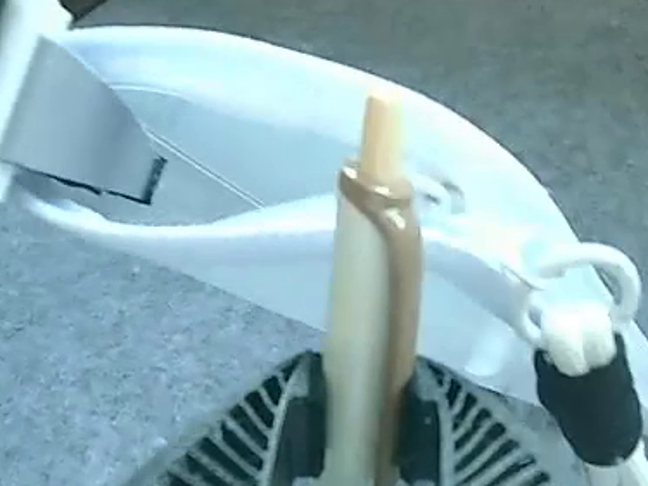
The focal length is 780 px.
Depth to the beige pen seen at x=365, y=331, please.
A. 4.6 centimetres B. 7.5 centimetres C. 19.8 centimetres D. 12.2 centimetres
D
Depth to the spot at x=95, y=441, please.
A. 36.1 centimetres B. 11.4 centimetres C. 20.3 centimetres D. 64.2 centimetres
A
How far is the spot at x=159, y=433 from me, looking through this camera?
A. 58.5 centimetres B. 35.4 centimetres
B
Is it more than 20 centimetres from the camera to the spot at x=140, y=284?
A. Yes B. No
A
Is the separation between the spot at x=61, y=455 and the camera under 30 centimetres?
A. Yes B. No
B
